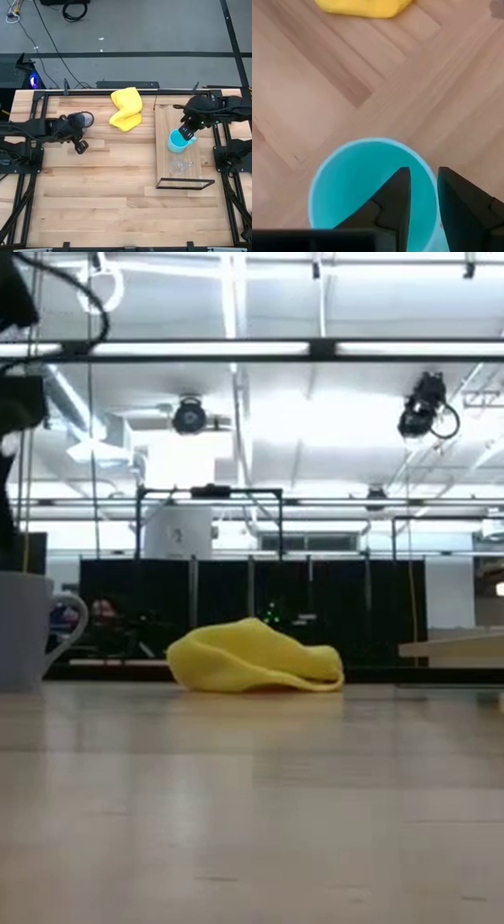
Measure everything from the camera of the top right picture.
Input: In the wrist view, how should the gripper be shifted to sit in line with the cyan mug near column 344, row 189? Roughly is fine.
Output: left by 0.06m / down by 0.06m
